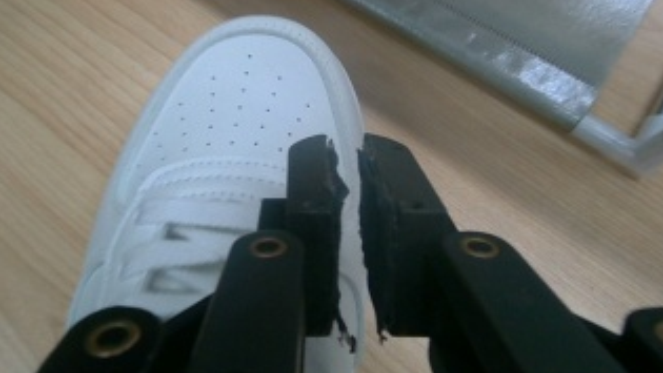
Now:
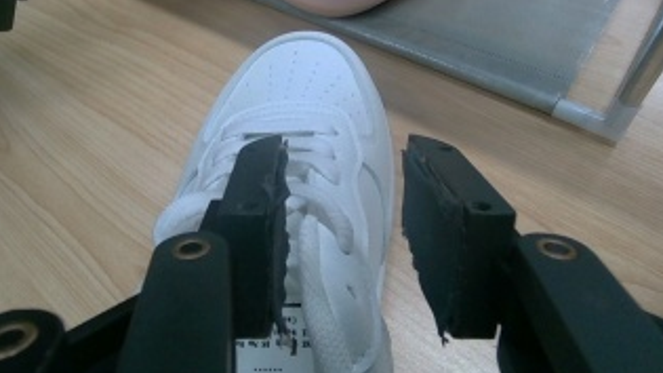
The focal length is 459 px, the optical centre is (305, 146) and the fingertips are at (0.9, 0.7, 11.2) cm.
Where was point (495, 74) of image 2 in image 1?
[507, 70]
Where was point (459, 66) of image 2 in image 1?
[464, 54]
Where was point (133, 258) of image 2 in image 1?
[45, 303]
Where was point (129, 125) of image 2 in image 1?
[35, 107]
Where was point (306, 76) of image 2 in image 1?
[263, 102]
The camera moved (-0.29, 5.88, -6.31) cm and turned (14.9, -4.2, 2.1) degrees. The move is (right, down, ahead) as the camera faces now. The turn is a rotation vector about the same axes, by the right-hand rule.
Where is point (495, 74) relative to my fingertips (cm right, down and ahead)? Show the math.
Match in image 1: (507, 70)
Lens distortion: small
With the camera's turn undone = (507, 70) rotated by (-14.9, 4.2, -2.1) degrees = (545, 181)
Parallax in y = 181 − 74 = 107 px
Pixels from centre = 181 − 146 = 35 px
Depth = (focal length × move down − pixels from centre × move ahead) ÷ parallax = (459 × 5.88 − 35 × (-6.31)) ÷ 107 = (2698.92 − (-220.85)) ÷ 107 = 2919.77 ÷ 107 = 27.3 cm
Right of the camera = (x − centre x) × depth ÷ focal length = (495 − 305) × 27.3 ÷ 459 = 11.3 cm
Down from the camera = (y − centre y) × depth ÷ focal length = (74 − 146) × 27.3 ÷ 459 = -4.3 cm
Offset = (right, down, depth) − fingertips = (11.3, -4.3, 27.3) − (0.9, 0.7, 11.2) = (10.4, -5.0, 16.1) cm
Between the fingers? no
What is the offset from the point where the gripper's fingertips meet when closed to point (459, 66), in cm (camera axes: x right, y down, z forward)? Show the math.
Match in image 1: (464, 54)
Lens distortion: small
With the camera's turn undone = (464, 54) rotated by (-14.9, 4.2, -2.1) degrees = (498, 167)
Parallax in y = 167 − 66 = 101 px
Pixels from centre = 167 − 146 = 21 px
Depth = (focal length × move down − pixels from centre × move ahead) ÷ parallax = (459 × 5.88 − 21 × (-6.31)) ÷ 101 = (2698.92 − (-132.51)) ÷ 101 = 2831.43 ÷ 101 = 28.0 cm
Right of the camera = (x − centre x) × depth ÷ focal length = (459 − 305) × 28.0 ÷ 459 = 9.4 cm
Down from the camera = (y − centre y) × depth ÷ focal length = (66 − 146) × 28.0 ÷ 459 = -4.9 cm
Offset = (right, down, depth) − fingertips = (9.4, -4.9, 28.0) − (0.9, 0.7, 11.2) = (8.5, -5.6, 16.8) cm
Between the fingers? no
